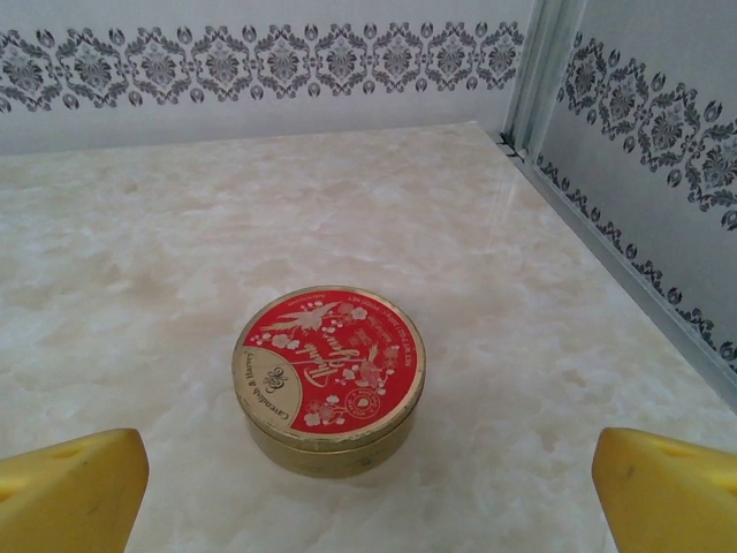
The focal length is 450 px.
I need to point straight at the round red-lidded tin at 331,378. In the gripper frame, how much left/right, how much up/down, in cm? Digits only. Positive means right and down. [-1.8, 6.6]
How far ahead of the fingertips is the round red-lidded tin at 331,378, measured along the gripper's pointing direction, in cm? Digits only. 11.0
